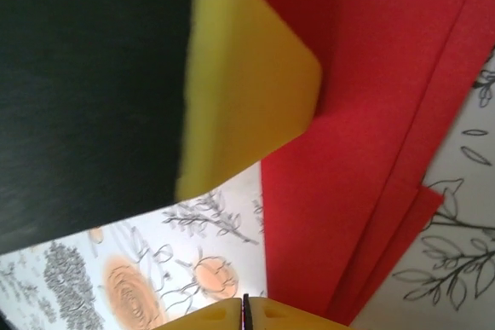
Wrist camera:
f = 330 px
(1) How far must I translate sideways so my jaws align with the red paper at pixel (x=483, y=14)?
1) 4.1 centimeters left
2) 4.1 centimeters right
Solution: 2)
(2) In the eye-in-hand camera, how far vertically is the red paper at pixel (x=483, y=14) from the gripper's approach line?
1) 7.4 centimeters down
2) 7.4 centimeters up
Solution: 2)
(3) If I'm looking through this camera, how far away is the red paper at pixel (x=483, y=14)?
1) 3.9 centimeters
2) 5.8 centimeters
Solution: 2)
